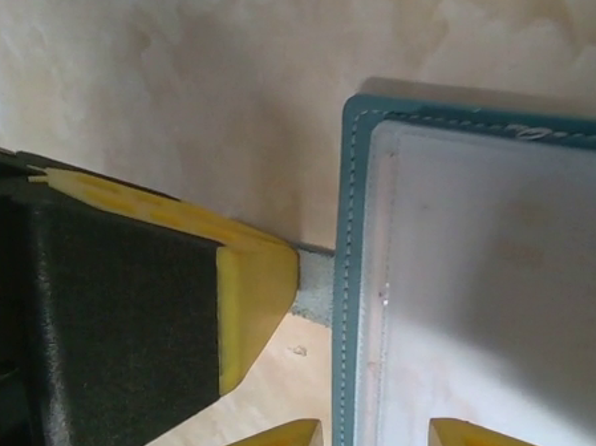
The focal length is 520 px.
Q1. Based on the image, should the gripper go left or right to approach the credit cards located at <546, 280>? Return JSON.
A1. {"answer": "right"}

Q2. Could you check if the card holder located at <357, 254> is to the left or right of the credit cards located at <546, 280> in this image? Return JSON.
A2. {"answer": "left"}

